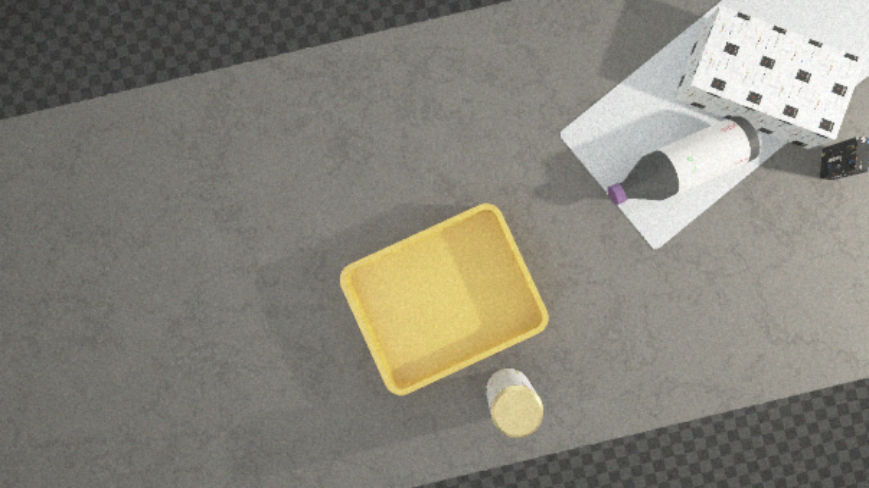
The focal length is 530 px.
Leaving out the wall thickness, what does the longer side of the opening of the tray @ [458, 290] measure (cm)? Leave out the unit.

23.4

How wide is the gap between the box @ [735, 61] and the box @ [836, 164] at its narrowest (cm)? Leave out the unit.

2.0

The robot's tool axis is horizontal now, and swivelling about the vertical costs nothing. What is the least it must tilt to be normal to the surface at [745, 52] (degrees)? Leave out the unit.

90

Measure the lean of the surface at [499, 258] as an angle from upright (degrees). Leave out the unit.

90

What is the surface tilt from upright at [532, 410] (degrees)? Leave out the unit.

88

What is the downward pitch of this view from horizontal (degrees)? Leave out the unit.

86

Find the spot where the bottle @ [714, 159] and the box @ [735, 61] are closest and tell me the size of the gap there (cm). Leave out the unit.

1.0

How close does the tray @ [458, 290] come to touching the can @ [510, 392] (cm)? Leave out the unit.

3.2

